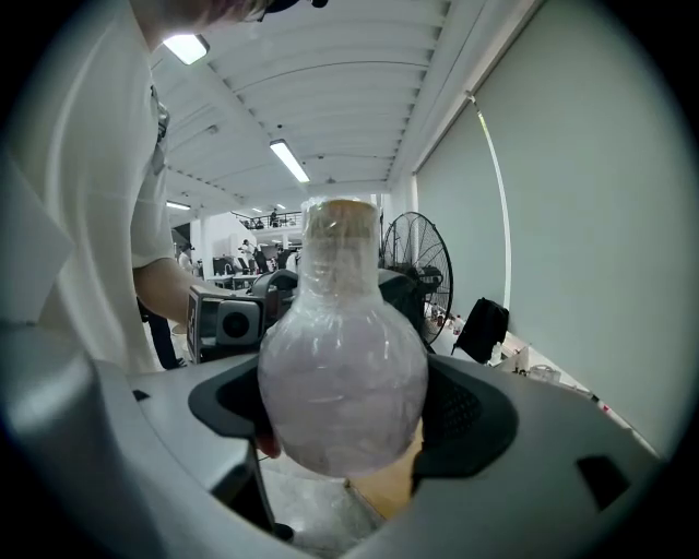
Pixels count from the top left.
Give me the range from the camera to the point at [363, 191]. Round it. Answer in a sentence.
The depth of the point at [363, 191] is 3.7 m.
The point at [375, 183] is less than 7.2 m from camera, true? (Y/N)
Y
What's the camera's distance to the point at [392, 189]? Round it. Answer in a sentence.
The distance between the lens and the point at [392, 189] is 3.4 m.
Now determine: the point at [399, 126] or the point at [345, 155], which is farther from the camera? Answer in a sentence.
Comparing the point at [345, 155] and the point at [399, 126], the more distant object is the point at [345, 155].
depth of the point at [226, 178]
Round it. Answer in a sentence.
In this image, the depth of the point at [226, 178] is roughly 2.6 m.
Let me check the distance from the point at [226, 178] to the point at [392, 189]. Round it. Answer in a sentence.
Measured in 3D, the distance from the point at [226, 178] to the point at [392, 189] is 3.6 m.
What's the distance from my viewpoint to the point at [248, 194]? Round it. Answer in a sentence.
The depth of the point at [248, 194] is 3.7 m.
